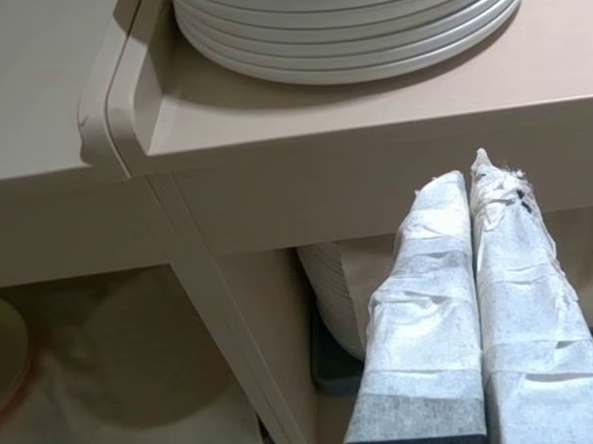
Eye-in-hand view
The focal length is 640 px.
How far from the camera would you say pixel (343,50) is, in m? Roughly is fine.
Approximately 0.34 m.
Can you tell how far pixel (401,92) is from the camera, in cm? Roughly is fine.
Approximately 35 cm.
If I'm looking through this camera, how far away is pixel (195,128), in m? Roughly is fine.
Approximately 0.37 m.
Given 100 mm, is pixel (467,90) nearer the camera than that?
No.
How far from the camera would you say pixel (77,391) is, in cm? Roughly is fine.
Approximately 77 cm.
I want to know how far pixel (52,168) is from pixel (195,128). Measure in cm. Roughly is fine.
Approximately 8 cm.
